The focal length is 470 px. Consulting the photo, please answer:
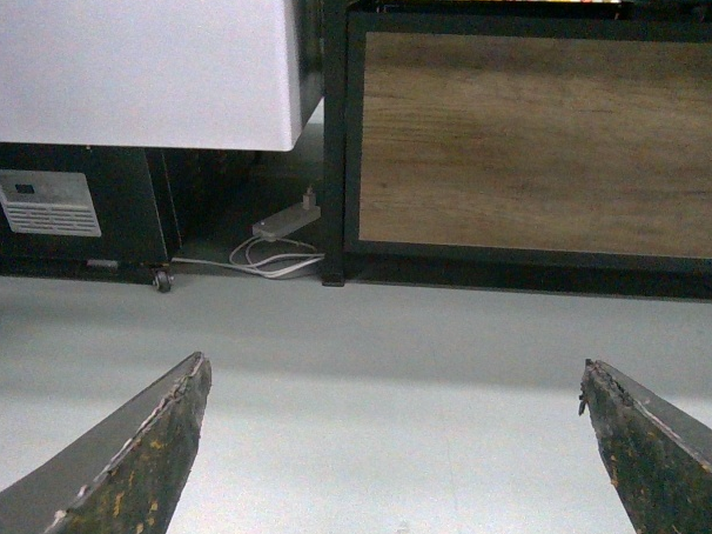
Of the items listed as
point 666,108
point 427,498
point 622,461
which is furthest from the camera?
point 666,108

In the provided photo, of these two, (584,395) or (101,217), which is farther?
(101,217)

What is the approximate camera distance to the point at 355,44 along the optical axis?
830mm

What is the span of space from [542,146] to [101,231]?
92.9 cm

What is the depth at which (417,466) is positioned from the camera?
0.701 metres

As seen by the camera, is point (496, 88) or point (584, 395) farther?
point (496, 88)

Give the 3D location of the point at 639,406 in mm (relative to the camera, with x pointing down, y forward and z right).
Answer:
(24, 81, 50)

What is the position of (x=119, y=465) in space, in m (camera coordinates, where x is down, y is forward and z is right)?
(0.029, 0.067, -0.034)

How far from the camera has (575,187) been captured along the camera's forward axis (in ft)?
3.045

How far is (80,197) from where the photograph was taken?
97.6cm

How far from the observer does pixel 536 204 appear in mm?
952

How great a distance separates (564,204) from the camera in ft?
3.110

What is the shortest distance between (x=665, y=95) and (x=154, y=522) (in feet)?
3.336

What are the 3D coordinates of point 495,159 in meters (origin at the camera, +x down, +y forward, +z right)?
(-0.209, 0.912, 0.270)

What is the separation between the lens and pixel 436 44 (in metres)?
0.817

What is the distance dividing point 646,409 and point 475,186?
90.3 centimetres

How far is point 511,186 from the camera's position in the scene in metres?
0.937

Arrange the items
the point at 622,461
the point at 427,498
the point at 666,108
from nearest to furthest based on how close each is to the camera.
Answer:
the point at 622,461 → the point at 427,498 → the point at 666,108

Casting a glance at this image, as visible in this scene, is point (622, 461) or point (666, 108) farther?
point (666, 108)

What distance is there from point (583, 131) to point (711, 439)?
0.923 meters

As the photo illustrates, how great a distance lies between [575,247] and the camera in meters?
0.997

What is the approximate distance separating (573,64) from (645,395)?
0.885 metres
